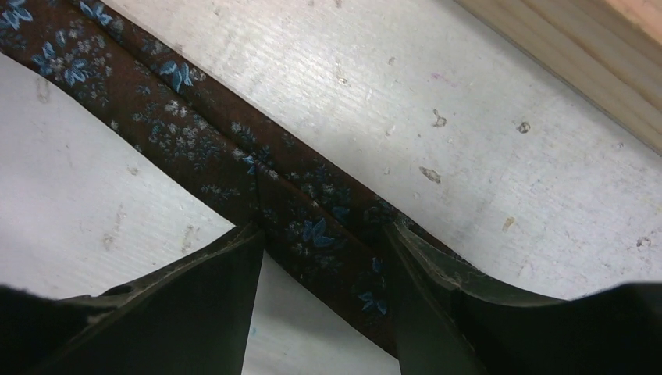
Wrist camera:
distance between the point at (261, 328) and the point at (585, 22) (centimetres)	17.4
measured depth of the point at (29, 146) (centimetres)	15.1
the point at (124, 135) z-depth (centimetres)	14.7
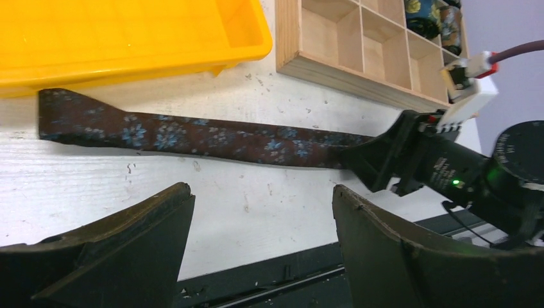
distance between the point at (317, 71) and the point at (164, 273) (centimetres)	30.9
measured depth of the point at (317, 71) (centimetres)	35.6
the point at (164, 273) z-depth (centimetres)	11.1
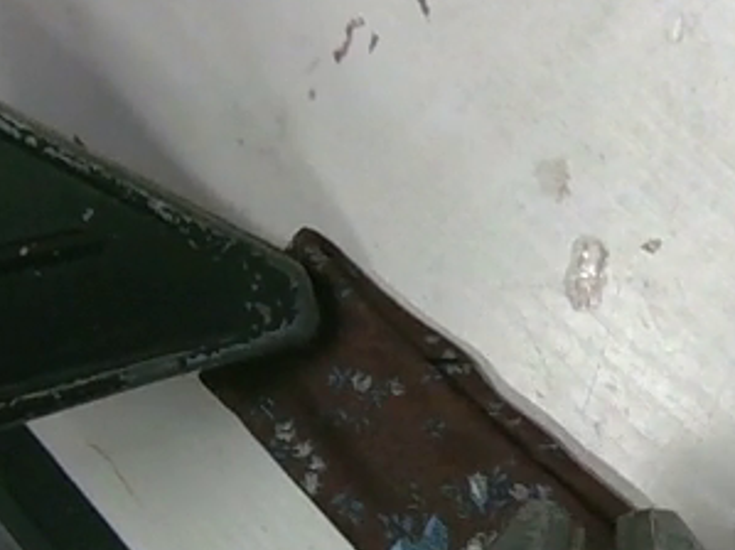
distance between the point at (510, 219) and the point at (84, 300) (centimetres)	6.8
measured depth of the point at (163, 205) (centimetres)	18.1
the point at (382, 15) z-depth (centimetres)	20.0
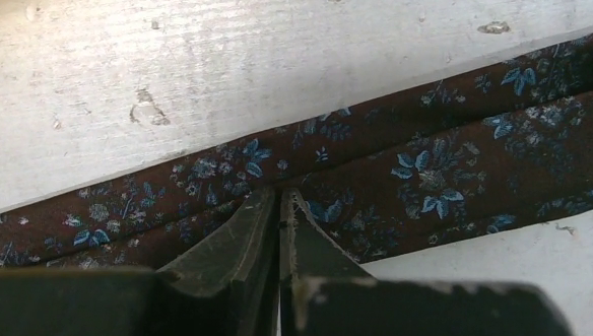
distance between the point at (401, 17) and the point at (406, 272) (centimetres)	9.3
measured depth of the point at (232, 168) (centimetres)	15.0
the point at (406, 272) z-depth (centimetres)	16.7
